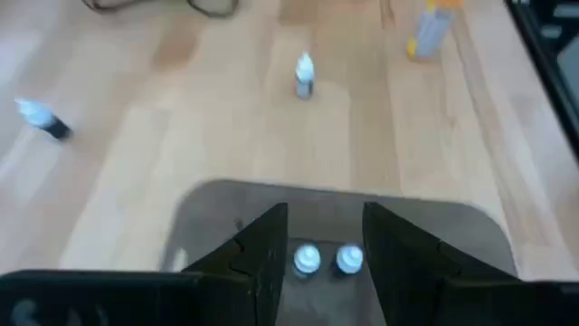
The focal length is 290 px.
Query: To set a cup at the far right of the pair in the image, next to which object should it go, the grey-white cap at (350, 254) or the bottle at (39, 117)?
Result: the grey-white cap
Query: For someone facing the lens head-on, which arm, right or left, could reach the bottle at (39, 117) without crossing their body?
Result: right
